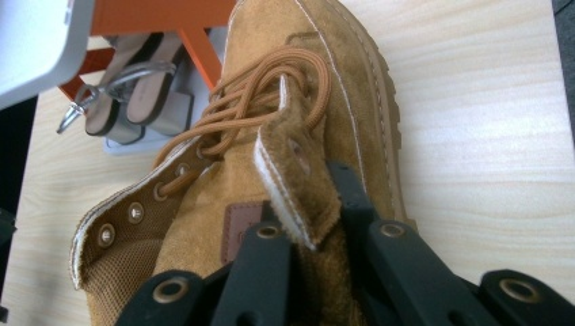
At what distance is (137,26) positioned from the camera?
238 mm

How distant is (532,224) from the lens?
0.641 feet

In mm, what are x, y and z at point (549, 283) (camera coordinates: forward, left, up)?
(188, -168, -77)

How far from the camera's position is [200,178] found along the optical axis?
0.533 ft

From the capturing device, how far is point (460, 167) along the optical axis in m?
0.22

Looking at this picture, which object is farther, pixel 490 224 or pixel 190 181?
pixel 490 224

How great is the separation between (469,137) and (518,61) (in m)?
0.06

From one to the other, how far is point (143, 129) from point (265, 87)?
298 mm

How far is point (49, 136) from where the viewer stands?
0.56 m

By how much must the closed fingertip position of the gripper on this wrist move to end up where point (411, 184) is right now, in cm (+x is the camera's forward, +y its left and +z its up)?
(12.3, -9.1, -1.0)

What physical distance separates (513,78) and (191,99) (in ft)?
1.03

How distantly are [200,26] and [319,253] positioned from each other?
0.953ft

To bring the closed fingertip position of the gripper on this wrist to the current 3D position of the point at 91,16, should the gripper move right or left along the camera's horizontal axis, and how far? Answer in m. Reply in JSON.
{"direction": "left", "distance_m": 0.143}

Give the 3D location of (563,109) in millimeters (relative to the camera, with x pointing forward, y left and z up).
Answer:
(195, -184, 36)

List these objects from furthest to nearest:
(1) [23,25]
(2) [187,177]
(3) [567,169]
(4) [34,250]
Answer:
(4) [34,250] > (1) [23,25] > (3) [567,169] > (2) [187,177]

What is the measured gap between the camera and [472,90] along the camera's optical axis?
0.22 m

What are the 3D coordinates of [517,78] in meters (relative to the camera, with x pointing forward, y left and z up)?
(0.209, -0.164, 0.061)

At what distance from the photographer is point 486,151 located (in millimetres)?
213

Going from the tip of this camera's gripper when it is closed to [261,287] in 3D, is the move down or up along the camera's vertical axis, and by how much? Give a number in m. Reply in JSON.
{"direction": "down", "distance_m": 0.017}

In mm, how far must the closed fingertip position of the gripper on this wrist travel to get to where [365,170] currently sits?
33

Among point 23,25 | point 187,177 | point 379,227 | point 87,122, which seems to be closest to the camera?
point 379,227

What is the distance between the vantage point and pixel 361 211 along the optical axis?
0.08m

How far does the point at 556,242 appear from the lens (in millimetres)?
189

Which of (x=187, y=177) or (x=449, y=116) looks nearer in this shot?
(x=187, y=177)

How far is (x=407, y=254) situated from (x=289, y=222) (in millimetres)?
29

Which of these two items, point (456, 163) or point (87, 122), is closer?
point (456, 163)

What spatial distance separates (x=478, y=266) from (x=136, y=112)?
0.35 m
